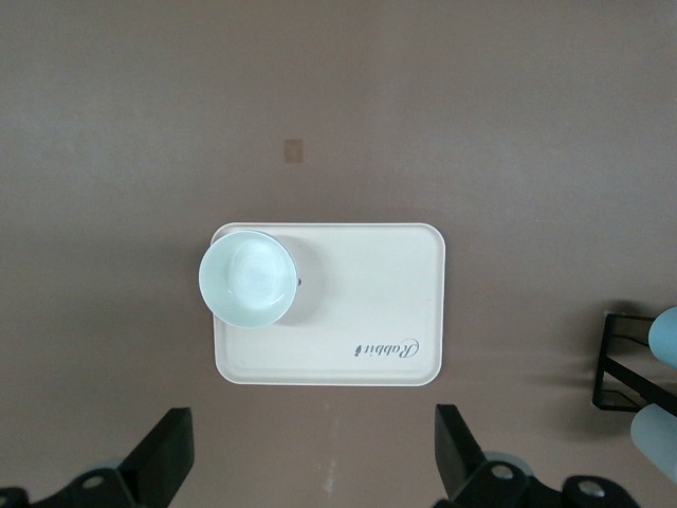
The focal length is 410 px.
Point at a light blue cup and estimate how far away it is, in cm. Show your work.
Pixel: (248, 269)
Edges: (199, 278), (297, 278)
Size in the image = 297 − 199 = 98 px
True size ≈ 11.9 cm
Distance = focal length × true size / size in the image = 410 × 11.9 / 98 = 49.8 cm
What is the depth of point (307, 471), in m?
0.584
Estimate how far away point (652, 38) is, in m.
0.497
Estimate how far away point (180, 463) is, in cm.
13.8
